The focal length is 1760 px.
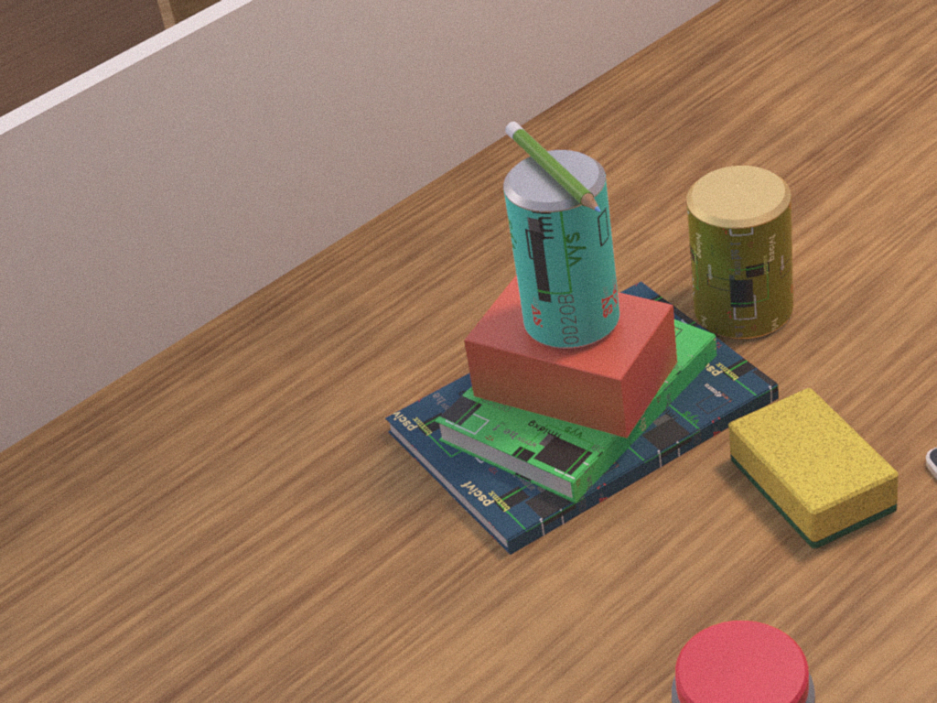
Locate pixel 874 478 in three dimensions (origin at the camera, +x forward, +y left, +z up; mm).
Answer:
(1127, -260, -81)

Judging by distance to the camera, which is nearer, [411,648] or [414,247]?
[411,648]

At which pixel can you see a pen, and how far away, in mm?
[552, 166], 1120 mm

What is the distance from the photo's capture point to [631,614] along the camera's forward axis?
1113 mm

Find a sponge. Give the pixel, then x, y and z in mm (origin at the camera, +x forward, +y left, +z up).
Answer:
[813,468], at (1141, -224, -76)

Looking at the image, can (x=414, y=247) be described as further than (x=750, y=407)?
Yes

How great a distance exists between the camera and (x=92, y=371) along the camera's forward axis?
134.5 centimetres

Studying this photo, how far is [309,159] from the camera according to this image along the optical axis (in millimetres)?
1407

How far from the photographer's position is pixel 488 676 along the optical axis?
109.1cm

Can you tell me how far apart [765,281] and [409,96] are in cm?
36.2

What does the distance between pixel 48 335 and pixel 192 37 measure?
244 mm

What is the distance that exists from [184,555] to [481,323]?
0.851 ft

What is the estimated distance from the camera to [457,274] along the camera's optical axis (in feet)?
4.621

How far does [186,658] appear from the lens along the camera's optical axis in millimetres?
1136

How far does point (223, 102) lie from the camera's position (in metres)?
1.324

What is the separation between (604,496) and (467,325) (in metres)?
0.224

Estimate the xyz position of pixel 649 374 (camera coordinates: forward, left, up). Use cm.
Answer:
(119.6, -12.3, -1.6)

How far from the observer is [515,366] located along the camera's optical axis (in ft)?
3.930

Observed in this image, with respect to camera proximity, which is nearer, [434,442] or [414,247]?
[434,442]
